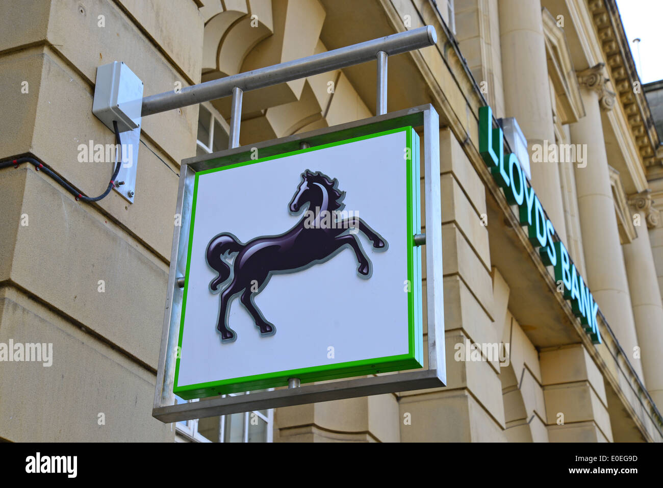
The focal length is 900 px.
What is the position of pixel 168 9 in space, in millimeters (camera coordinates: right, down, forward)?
(-1078, -1549, 5965)

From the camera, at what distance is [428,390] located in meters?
9.56

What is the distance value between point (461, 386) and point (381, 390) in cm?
544

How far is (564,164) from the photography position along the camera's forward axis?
2205 centimetres

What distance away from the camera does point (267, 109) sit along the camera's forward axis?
31.3ft

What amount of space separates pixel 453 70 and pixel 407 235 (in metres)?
7.09

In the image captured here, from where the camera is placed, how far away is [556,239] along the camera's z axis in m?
14.2

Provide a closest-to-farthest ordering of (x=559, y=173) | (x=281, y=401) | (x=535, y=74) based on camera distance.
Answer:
(x=281, y=401) < (x=535, y=74) < (x=559, y=173)

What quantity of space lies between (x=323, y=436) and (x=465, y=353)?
1743 mm

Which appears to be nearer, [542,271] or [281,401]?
[281,401]

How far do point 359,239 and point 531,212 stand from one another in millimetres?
8849

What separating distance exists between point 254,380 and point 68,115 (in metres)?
1.83

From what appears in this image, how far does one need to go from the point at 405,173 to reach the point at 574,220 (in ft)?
59.0

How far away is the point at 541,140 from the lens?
1622 cm

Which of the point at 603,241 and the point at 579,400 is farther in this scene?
the point at 603,241

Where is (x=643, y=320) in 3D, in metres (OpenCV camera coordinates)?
(9.22, 2.27, 26.61)

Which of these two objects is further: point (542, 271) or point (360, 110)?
point (542, 271)

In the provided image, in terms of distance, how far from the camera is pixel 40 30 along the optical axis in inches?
189

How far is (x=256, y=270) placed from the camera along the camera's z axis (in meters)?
4.41

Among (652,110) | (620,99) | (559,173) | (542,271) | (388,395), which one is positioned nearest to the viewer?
(388,395)

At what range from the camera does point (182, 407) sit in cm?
423

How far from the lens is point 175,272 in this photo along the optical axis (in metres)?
4.65

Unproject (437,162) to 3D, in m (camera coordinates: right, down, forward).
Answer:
(0.54, -0.41, 4.54)
